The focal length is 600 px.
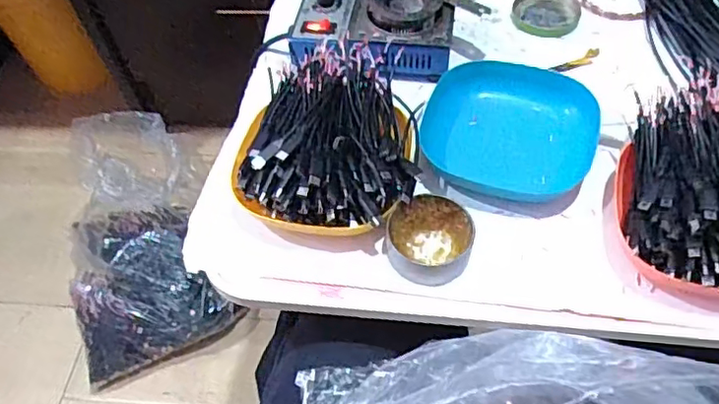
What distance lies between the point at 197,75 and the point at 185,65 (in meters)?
0.027

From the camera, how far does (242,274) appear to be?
450 millimetres

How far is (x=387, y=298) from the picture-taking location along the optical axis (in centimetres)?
43.7

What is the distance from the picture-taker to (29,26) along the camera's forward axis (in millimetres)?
1270

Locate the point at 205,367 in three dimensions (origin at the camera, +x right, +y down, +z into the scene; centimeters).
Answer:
(-24.1, 25.8, 93.8)

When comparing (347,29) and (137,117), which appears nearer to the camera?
(347,29)

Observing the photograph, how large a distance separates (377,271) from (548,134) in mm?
189

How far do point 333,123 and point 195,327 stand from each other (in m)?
0.580

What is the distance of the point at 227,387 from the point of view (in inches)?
36.14

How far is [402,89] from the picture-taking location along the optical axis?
21.71 inches

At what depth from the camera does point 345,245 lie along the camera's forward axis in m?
0.459

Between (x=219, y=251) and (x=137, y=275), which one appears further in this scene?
(x=137, y=275)

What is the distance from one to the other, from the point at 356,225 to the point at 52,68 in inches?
48.67

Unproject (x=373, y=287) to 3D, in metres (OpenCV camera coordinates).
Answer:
(0.010, 0.063, 0.441)

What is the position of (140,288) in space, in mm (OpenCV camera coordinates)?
(-346, 136, 946)

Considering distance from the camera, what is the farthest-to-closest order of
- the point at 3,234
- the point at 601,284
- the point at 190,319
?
the point at 3,234
the point at 190,319
the point at 601,284

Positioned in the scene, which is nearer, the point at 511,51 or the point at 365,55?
the point at 365,55

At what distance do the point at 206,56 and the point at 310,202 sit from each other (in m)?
0.738

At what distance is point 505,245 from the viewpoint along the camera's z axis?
45.4 cm

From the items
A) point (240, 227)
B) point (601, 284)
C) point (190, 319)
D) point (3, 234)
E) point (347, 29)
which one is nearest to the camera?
point (601, 284)

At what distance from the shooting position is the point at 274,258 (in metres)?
0.460

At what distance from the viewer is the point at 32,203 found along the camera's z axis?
122.7 centimetres

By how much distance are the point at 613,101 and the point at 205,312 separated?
65.9 cm
